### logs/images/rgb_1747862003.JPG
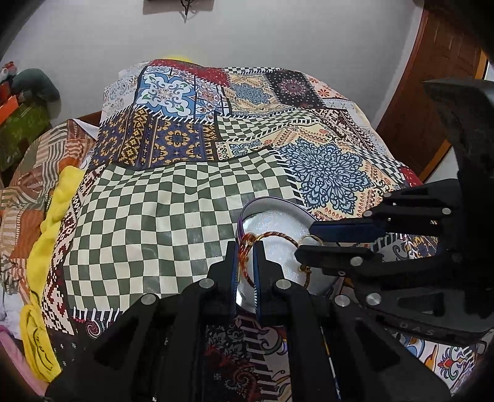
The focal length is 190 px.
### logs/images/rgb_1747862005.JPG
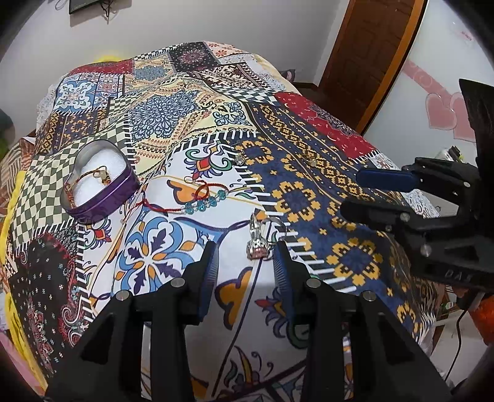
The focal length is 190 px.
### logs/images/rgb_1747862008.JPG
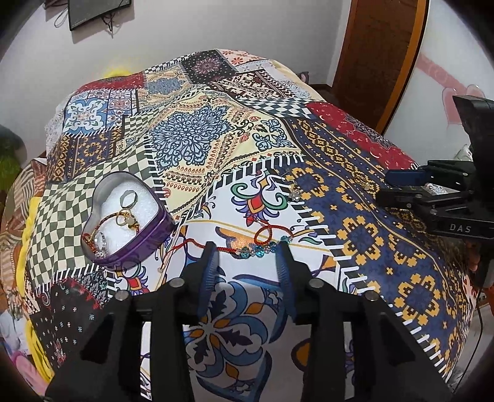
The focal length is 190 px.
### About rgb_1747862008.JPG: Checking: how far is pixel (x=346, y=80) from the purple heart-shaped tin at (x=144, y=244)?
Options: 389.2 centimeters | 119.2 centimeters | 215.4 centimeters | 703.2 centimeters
215.4 centimeters

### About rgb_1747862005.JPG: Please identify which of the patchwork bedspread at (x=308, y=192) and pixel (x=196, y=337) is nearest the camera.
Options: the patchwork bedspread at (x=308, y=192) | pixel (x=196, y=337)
pixel (x=196, y=337)

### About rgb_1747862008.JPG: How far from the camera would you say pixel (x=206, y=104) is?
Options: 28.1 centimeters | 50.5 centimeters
28.1 centimeters

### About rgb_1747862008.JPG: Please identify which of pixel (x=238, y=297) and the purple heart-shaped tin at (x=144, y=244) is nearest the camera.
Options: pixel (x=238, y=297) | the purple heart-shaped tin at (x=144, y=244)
pixel (x=238, y=297)

